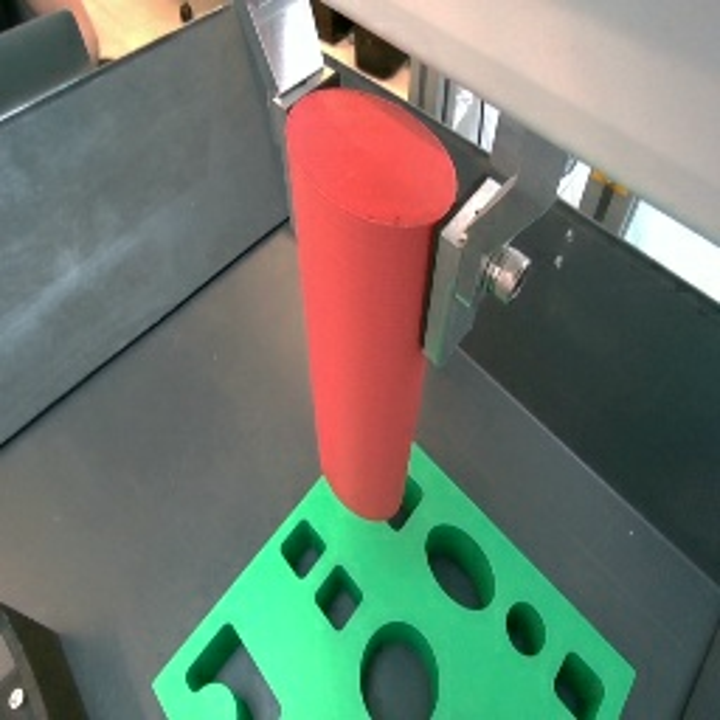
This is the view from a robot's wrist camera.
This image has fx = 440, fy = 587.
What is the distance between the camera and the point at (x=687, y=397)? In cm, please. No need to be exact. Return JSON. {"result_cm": 33}
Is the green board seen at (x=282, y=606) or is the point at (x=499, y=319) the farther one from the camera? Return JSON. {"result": "point at (x=499, y=319)"}
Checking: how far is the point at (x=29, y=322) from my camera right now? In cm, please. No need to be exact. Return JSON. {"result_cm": 45}
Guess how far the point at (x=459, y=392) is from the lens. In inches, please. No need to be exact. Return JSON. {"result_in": 18}
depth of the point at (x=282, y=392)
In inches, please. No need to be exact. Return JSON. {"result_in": 18}
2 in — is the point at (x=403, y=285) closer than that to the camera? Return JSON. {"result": false}
